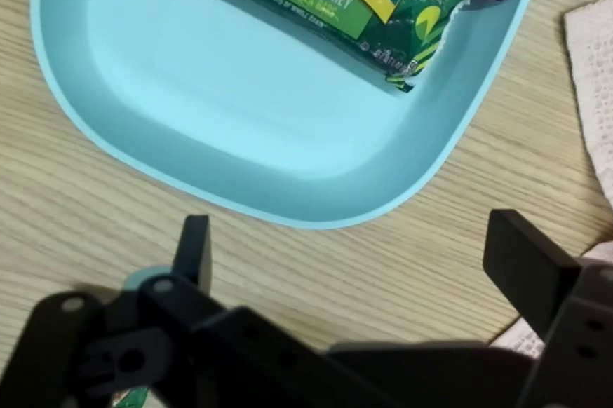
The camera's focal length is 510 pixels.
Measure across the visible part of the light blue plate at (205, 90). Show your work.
Real span ≈ 18.2 cm
Opposite edges: (43, 69), (486, 89)
Span in the image = √((486 − 43)² + (89 − 69)²) = 443 px
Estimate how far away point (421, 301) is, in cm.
27.6
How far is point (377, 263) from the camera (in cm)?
26.8
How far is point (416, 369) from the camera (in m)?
0.088
